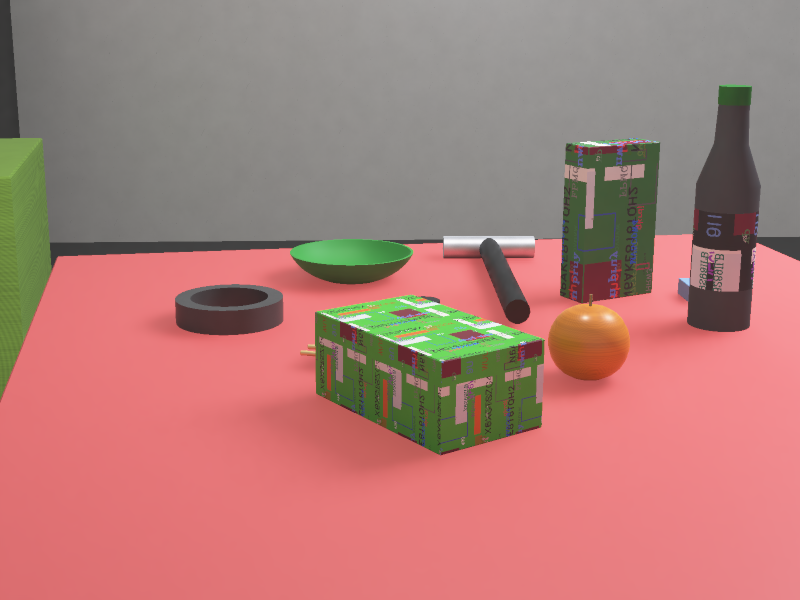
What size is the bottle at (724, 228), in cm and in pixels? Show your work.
True span: about 23.3 cm
Edges: (717, 331), (736, 85)
Span in pixels = sqrt((736 - 717)^2 + (331 - 85)^2) = 247 px
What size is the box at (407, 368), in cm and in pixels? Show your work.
True span: about 19.0 cm
Edges: (315, 337), (541, 413)
Span in pixels = sqrt((541 - 315)^2 + (413 - 337)^2) = 238 px
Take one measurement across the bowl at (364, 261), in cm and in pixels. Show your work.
True span: about 12.3 cm
Edges: (295, 261), (407, 261)
Span in pixels = 407 - 295 = 112 px
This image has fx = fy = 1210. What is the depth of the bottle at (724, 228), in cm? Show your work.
Depth = focal length * true span / span in pixels = 1210 * 23.3 / 247 = 114.1 cm
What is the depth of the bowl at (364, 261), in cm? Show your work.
Depth = focal length * true span / span in pixels = 1210 * 12.3 / 112 = 132.9 cm
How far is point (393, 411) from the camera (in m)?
0.887
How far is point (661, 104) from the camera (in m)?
4.589
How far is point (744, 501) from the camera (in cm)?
77.5
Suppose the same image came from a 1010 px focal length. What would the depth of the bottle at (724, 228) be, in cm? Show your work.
Depth = focal length * true span / span in pixels = 1010 * 23.3 / 247 = 95.3 cm
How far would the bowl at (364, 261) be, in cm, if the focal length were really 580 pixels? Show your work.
Depth = focal length * true span / span in pixels = 580 * 12.3 / 112 = 63.7 cm
